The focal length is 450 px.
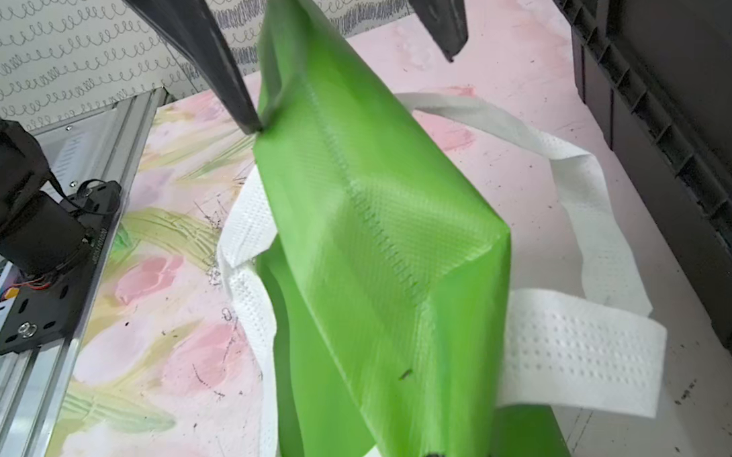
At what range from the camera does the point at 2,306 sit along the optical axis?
1.721 feet

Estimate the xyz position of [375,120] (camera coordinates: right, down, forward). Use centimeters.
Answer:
(0.4, -2.9, 13.0)

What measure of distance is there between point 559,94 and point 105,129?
0.629 meters

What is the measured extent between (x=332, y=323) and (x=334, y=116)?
5.5cm

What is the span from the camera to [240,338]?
1.311ft

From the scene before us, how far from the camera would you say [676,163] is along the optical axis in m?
0.224

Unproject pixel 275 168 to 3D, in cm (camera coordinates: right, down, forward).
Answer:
(-2.7, -1.8, 14.7)

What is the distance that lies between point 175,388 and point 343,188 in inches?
12.94

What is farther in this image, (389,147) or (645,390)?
(389,147)

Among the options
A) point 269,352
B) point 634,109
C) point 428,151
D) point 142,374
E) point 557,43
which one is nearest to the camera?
point 428,151

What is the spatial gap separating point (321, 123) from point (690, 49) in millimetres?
206

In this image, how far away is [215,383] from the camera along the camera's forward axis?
38.1 centimetres

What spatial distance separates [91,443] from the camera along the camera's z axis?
389 mm

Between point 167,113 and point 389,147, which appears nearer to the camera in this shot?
point 389,147

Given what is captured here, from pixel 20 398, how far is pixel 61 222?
0.155 meters

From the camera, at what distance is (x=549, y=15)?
54.1 cm

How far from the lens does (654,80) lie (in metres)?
0.252

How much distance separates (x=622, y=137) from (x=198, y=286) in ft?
1.296

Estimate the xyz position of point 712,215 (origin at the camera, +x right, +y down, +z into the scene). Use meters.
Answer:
(0.173, -0.006, 0.197)

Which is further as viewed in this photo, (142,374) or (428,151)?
(142,374)

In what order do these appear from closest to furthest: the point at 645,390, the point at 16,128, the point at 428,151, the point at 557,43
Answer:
the point at 645,390 → the point at 428,151 → the point at 16,128 → the point at 557,43

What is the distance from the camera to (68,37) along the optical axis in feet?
2.295

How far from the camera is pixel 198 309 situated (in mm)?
437
